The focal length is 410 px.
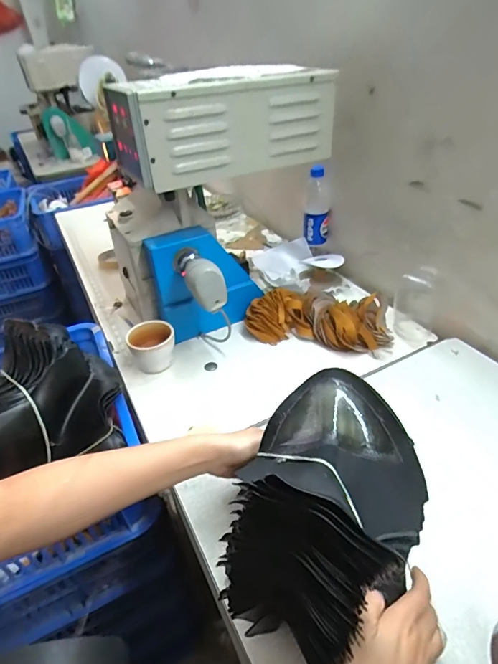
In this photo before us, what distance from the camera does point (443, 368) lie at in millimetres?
651

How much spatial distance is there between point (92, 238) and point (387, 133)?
965mm

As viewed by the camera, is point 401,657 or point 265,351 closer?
point 401,657

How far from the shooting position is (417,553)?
43.9 cm

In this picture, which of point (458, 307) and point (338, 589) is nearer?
point (338, 589)

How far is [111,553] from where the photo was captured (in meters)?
0.604

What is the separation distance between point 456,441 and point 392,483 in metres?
0.237

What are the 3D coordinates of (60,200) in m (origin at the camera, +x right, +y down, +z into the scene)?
(-0.775, -0.542, 1.667)

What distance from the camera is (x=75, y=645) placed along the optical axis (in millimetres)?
420

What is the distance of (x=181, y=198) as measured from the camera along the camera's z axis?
0.680m

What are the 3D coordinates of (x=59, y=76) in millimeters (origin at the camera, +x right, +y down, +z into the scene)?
(-697, -939, 1488)

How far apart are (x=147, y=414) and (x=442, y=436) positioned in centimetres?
46.3

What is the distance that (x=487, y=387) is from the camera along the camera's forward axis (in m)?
0.614

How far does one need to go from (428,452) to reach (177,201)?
53.3 centimetres

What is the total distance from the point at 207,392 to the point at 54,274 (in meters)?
1.137

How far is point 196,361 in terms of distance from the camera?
72.6cm

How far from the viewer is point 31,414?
52.6 cm

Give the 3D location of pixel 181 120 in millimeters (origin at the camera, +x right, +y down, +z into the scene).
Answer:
(-94, -293, 561)

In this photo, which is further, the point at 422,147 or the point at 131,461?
the point at 422,147

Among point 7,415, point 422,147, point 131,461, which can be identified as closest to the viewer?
point 131,461

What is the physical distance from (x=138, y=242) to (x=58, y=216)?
0.827 m

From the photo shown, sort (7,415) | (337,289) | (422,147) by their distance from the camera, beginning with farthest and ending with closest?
(337,289)
(422,147)
(7,415)

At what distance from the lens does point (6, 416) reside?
51.2cm
